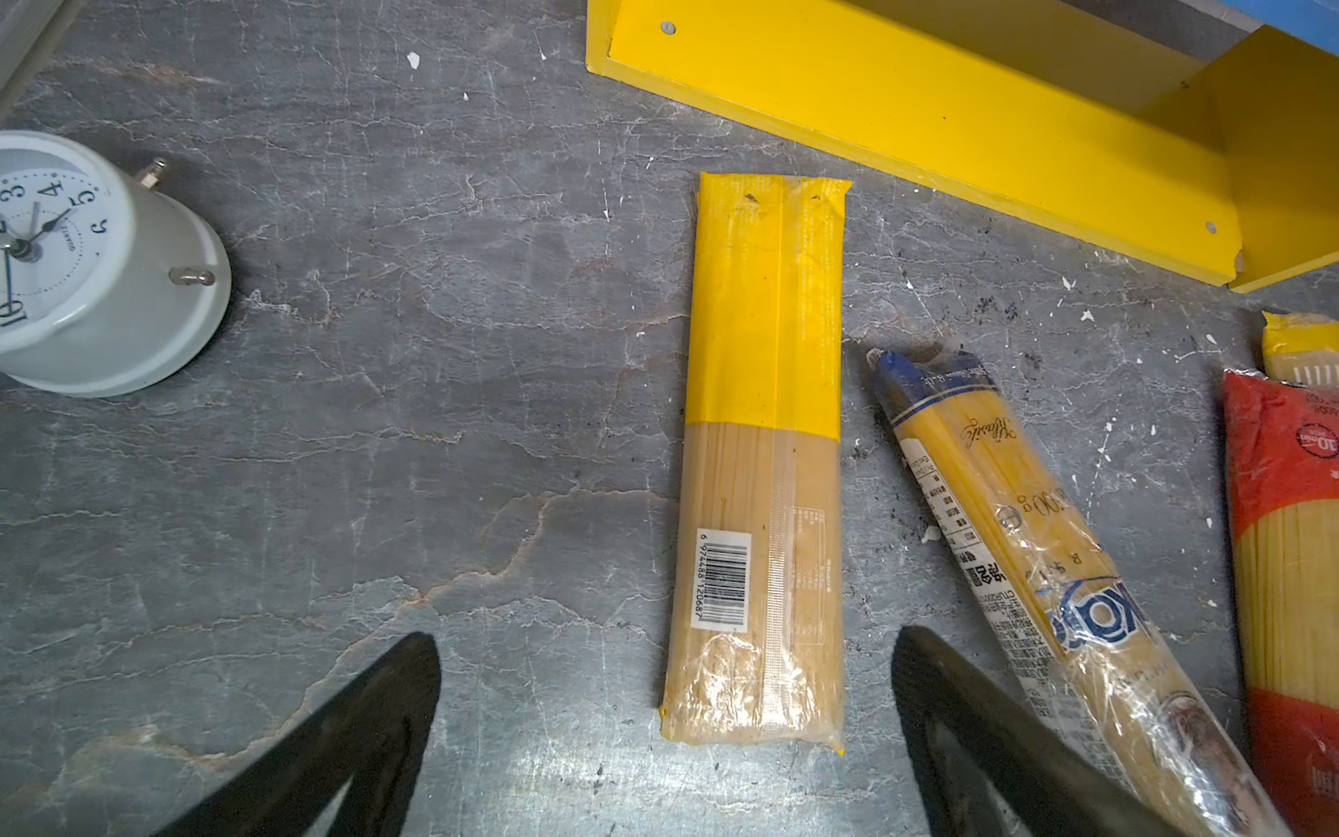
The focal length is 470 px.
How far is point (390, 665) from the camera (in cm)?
8.0
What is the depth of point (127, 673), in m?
0.177
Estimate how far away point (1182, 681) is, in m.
0.194
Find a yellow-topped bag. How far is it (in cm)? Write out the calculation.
Position in the image: (764, 448)
Edges: (751, 742), (784, 177)
Apparent size = √((784 - 751)² + (742 - 177)²) = 566 px
Physical size ≈ 25.8 cm
Distance from the camera = focal length × physical size / apparent size = 470 × 25.8 / 566 = 21.4 cm
